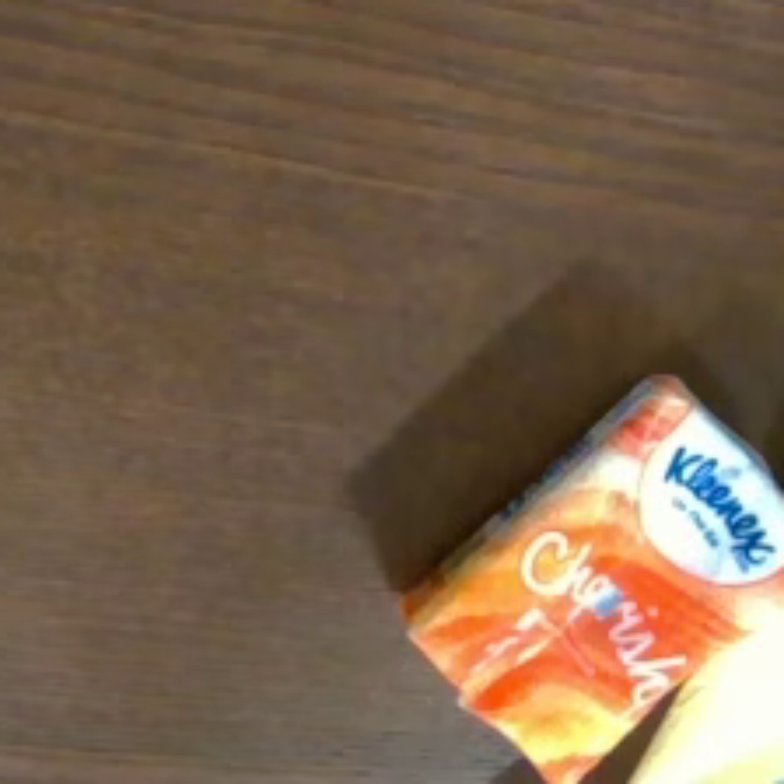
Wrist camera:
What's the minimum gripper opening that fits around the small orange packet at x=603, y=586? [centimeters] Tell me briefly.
Width-wise, the small orange packet at x=603, y=586 comes in at 4.9 centimeters.
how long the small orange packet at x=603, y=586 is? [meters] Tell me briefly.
The estimated length of the small orange packet at x=603, y=586 is 0.076 meters.
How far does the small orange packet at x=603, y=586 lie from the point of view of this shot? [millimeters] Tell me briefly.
The distance from the camera to the small orange packet at x=603, y=586 is 227 millimeters.
